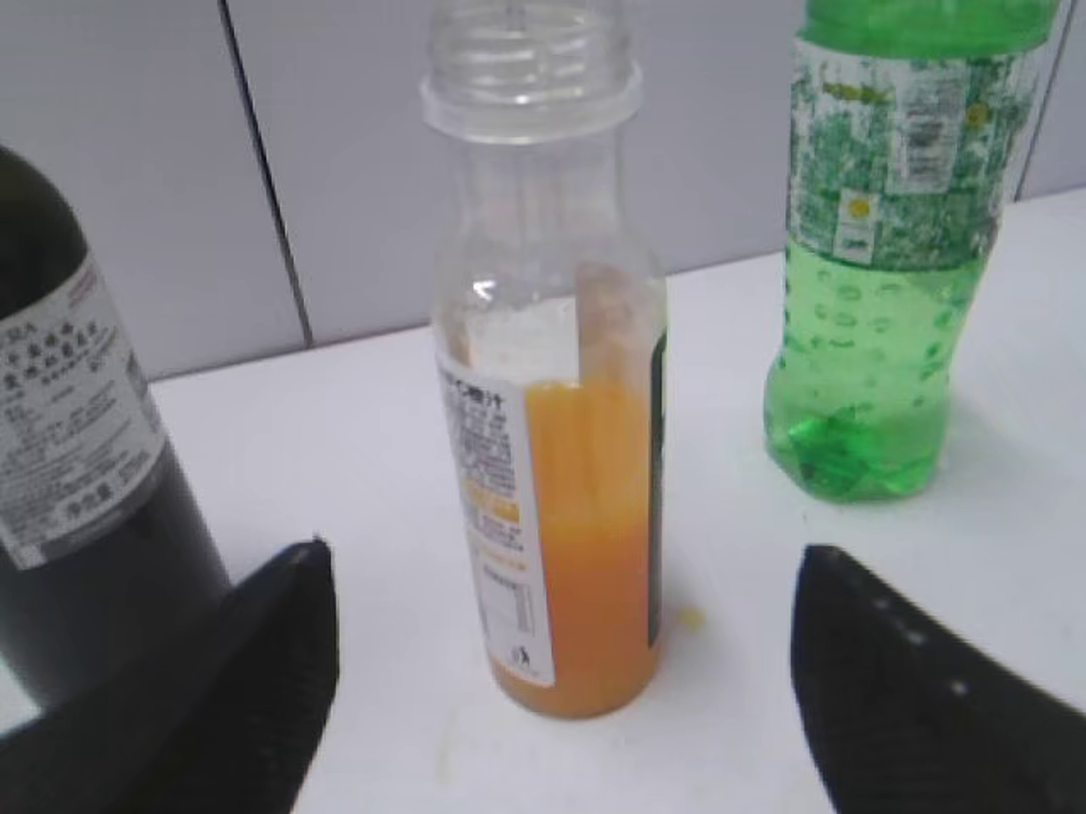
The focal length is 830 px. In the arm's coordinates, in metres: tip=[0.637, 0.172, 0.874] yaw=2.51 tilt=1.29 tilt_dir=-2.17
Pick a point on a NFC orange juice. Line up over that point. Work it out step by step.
NFC orange juice: pixel (554, 426)
Going straight down, the gripper lands: below the image
Gap right in the image: about -0.002 m
Gap up in the image: about 0.054 m
Image right, in the arm's axes = (cos(yaw), sin(yaw)) = (cos(2.51), sin(2.51)) = (-0.807, 0.590)
Image up, in the arm's axes = (-sin(yaw), cos(yaw)) = (-0.590, -0.807)
Move = gap right * image right + gap up * image up = -0.002 * (-0.807, 0.590) + 0.054 * (-0.590, -0.807) = (-0.030, -0.045) m
New position = tip + move = (0.637, 0.172) + (-0.030, -0.045) = (0.607, 0.127) m
Distance to move = sqrt((-0.030)^2 + (-0.045)^2) = 0.054 m
Lined up before the move (within 0.02 m)? 0.054 >= 0.02, so no
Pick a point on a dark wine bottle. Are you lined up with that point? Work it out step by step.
Dark wine bottle: pixel (77, 490)
Going straight down, the gripper lands: below the image
Gap right in the image: about -0.108 m
Gap up in the image: about 0.055 m
Image right, in the arm's axes = (cos(yaw), sin(yaw)) = (cos(2.51), sin(2.51)) = (-0.807, 0.590)
Image up, in the arm's axes = (-sin(yaw), cos(yaw)) = (-0.590, -0.807)
Move = gap right * image right + gap up * image up = -0.108 * (-0.807, 0.590) + 0.055 * (-0.590, -0.807) = (0.055, -0.108) m
New position = tip + move = (0.637, 0.172) + (0.055, -0.108) = (0.692, 0.064) m
Distance to move = sqrt(0.055^2 + (-0.108)^2) = 0.121 m
Lined up (within 0.02 m)? 0.121 >= 0.02, so no
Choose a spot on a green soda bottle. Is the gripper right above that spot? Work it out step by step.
Green soda bottle: pixel (891, 253)
Going straight down, the gripper lands: below the image
Gap right in the image: about 0.092 m
Gap up in the image: about 0.132 m
Image right, in the arm's axes = (cos(yaw), sin(yaw)) = (cos(2.51), sin(2.51)) = (-0.807, 0.590)
Image up, in the arm's axes = (-sin(yaw), cos(yaw)) = (-0.590, -0.807)
Move = gap right * image right + gap up * image up = 0.092 * (-0.807, 0.590) + 0.132 * (-0.590, -0.807) = (-0.152, -0.052) m
New position = tip + move = (0.637, 0.172) + (-0.152, -0.052) = (0.485, 0.120) m
Distance to move = sqrt((-0.152)^2 + (-0.052)^2) = 0.161 m
Lined up (within 0.02 m)? 0.161 >= 0.02, so no
